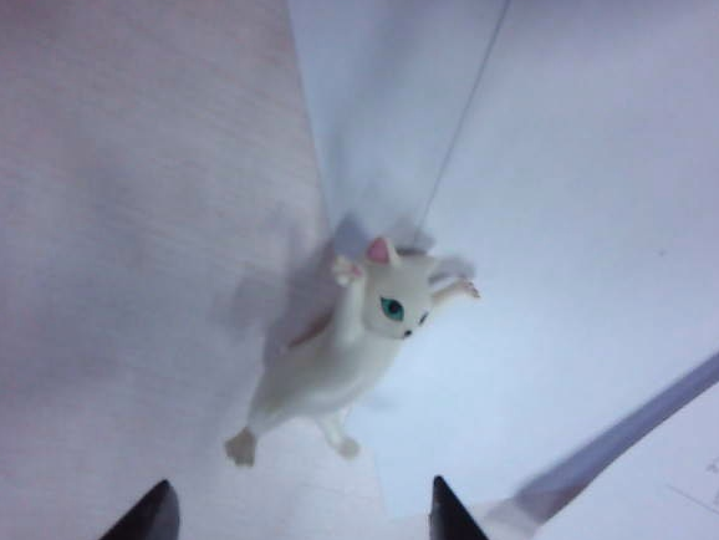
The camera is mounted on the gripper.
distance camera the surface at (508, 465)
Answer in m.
Roughly 0.171 meters.
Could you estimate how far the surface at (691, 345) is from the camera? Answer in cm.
Roughly 15.2 centimeters.
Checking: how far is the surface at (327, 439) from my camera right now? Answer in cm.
Roughly 15.5 centimeters.
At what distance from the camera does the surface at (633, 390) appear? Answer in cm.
Roughly 15.9 centimeters.
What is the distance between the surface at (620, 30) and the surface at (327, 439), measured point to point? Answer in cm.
Roughly 11.9 centimeters.
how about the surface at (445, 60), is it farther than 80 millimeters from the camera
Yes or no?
Yes.
